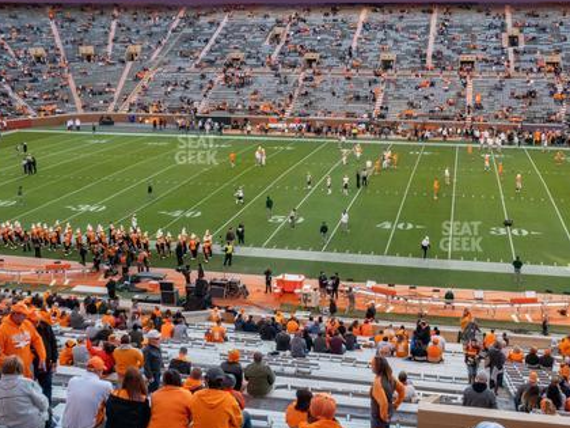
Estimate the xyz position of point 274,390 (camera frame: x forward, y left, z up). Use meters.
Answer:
(9.45, 0.13, -2.44)

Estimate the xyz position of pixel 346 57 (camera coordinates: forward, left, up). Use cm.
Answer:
(5742, -538, 1360)

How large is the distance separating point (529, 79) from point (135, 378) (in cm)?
5122

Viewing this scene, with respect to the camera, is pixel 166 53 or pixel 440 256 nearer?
pixel 440 256

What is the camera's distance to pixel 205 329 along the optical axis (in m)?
15.9

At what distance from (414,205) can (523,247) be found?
6026mm

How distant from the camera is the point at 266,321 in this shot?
49.3 feet

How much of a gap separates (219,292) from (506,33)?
1826 inches

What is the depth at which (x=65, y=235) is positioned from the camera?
2432 cm

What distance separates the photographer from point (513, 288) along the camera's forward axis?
20.0 meters

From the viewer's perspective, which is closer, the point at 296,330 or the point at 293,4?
the point at 296,330

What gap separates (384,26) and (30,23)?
3322cm

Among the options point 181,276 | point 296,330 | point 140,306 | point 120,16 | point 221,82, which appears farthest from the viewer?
point 120,16

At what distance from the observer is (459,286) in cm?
2050

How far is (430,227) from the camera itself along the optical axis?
25403 mm

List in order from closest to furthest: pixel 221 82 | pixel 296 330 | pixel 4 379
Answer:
pixel 4 379 → pixel 296 330 → pixel 221 82

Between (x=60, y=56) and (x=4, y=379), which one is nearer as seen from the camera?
(x=4, y=379)

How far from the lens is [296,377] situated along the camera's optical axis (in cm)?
1077

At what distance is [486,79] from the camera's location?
52008 mm

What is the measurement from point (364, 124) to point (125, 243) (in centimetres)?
2836

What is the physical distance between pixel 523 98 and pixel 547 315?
114 feet

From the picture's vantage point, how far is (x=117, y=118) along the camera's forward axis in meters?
54.7

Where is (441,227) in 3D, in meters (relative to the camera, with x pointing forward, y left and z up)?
(25.37, -6.01, -0.52)
